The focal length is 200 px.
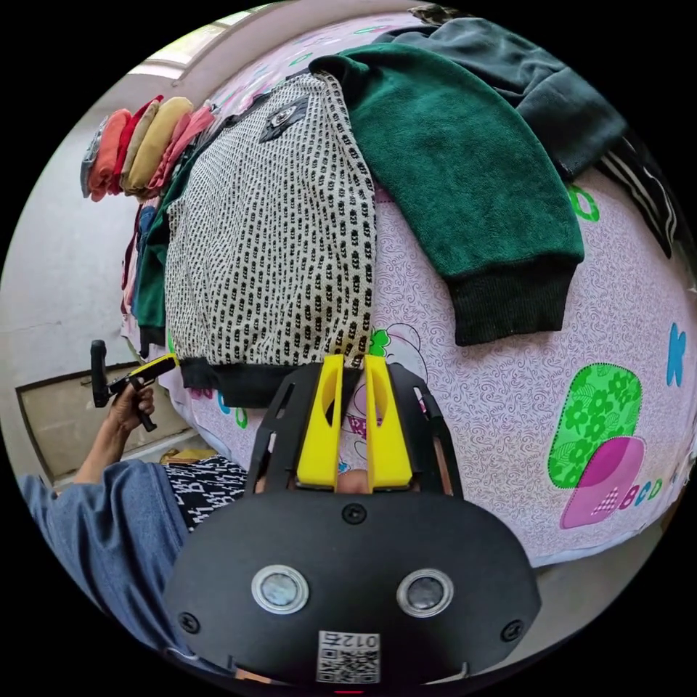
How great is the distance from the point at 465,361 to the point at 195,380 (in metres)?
0.527

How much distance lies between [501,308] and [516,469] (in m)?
0.192

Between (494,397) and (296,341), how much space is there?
0.242 metres

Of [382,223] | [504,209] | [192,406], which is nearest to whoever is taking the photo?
[504,209]

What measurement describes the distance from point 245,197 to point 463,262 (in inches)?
15.01

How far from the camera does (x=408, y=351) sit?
0.217m

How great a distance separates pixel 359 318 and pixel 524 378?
194 mm

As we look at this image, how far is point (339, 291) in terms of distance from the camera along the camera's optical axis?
0.221 m

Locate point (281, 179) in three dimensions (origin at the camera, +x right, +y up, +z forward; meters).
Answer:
(-0.112, 0.286, 0.246)

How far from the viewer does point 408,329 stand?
0.215 m

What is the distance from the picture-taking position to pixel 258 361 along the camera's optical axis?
28.8 centimetres

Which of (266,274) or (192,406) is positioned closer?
(266,274)

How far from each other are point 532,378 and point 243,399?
40.4 cm

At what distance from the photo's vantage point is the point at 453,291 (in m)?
0.184

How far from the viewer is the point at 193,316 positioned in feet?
1.179

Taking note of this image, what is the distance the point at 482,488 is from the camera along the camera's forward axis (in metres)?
0.192

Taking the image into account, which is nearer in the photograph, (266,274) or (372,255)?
(372,255)

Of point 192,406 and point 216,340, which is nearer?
point 216,340

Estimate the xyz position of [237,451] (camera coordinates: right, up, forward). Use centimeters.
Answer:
(-25.3, -21.4, 38.3)

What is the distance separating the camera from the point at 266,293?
280mm

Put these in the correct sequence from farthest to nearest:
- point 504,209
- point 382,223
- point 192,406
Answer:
point 192,406
point 382,223
point 504,209

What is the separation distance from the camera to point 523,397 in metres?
0.171

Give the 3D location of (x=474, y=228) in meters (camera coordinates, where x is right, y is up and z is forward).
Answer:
(0.128, 0.132, 0.163)
